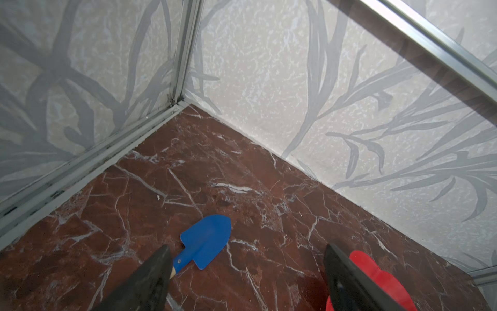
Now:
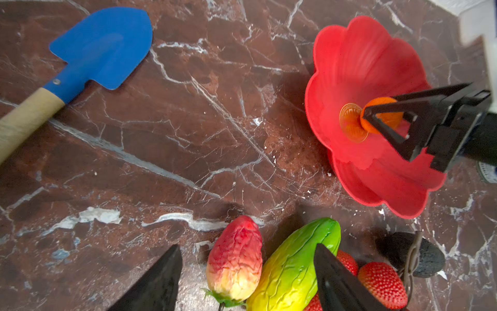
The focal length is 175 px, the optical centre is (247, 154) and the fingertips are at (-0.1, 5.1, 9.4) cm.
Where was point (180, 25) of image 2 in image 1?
[245, 229]
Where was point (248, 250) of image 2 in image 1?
out of view
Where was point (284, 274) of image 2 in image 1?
out of view
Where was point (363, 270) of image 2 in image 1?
out of view
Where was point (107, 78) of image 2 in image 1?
[200, 260]
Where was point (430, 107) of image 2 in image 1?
out of view
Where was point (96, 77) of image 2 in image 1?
[195, 258]
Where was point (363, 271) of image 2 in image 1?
out of view
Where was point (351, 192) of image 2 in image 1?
out of view
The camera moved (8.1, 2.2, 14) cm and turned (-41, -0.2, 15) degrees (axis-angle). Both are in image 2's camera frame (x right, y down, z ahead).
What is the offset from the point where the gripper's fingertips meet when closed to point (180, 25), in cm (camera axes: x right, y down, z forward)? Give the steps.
Match in image 1: (245, 229)
Lens distortion: small, but non-square pixels can throw off triangulation
Depth by eye: about 21.1 cm
Right of the camera: about -8.2 cm
Down from the camera: about -14.6 cm
From the fingertips = (right, down, depth) - fingertips = (-8.2, -14.6, 21.1) - (-0.1, 5.1, 9.4) = (-8.1, -19.7, 11.7) cm
If I closed now, would that point be between the fingertips? no
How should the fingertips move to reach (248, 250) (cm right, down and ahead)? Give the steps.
Match in image 1: out of view, so can't triangulate
Depth by eye: about 15.8 cm
Right of the camera: about 0.1 cm
Down from the camera: about 8.1 cm
From the fingertips = (right, down, depth) - fingertips = (0.1, 8.1, 15.8) - (-0.1, 5.1, 9.4) = (0.2, 3.0, 6.4) cm
If I closed now, would that point be between the fingertips? no
